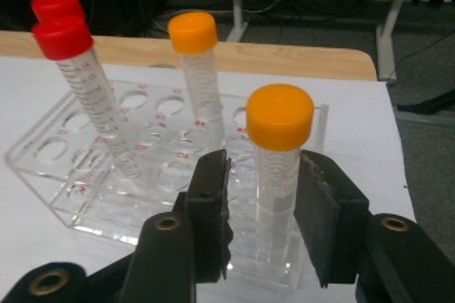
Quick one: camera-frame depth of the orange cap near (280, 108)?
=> 8.9 centimeters
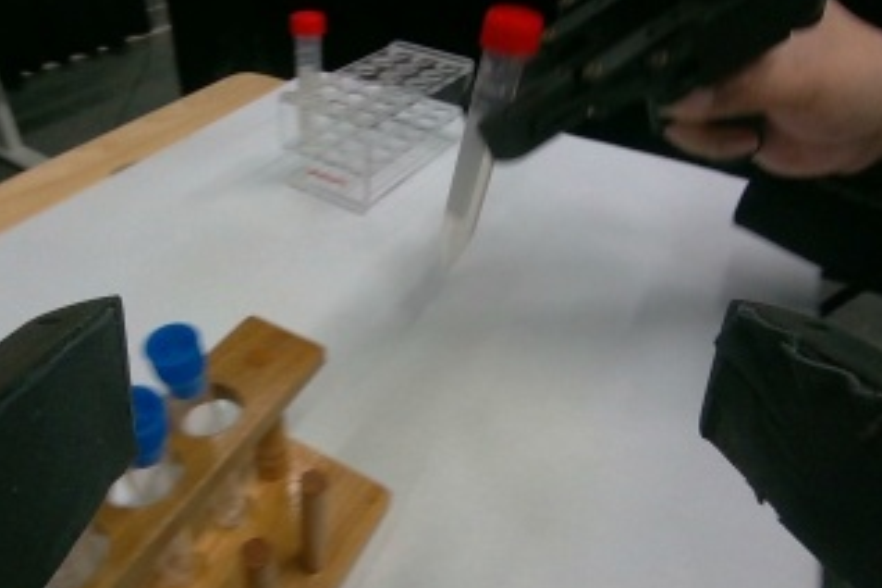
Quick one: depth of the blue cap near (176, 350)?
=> 17.1 centimeters
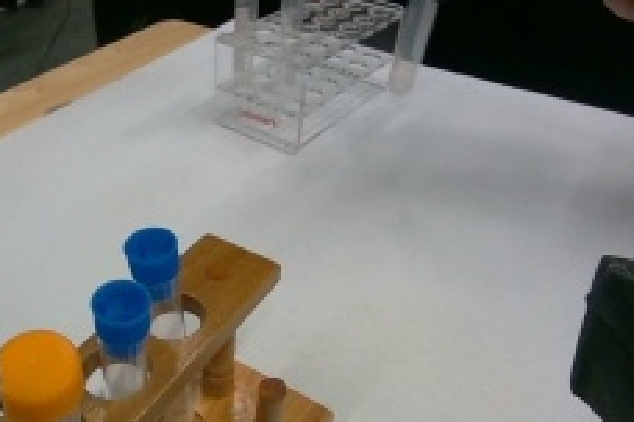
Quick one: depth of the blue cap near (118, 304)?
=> 16.6 centimeters
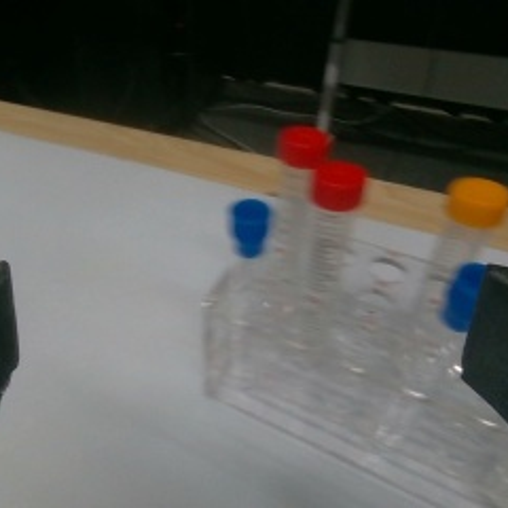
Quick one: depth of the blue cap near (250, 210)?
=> 17.4 centimeters
